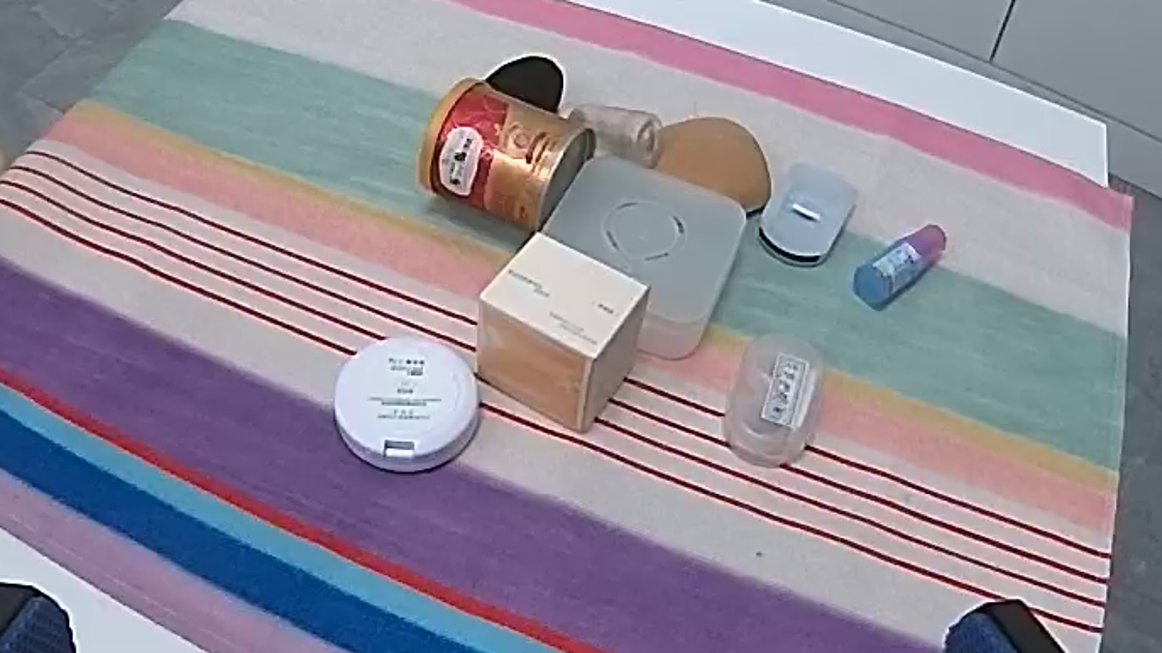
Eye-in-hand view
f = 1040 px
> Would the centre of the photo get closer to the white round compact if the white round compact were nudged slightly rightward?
yes
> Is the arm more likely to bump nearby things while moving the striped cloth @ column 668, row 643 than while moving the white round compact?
yes
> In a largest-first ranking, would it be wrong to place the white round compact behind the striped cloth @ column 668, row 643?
no
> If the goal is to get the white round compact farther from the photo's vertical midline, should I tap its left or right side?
right
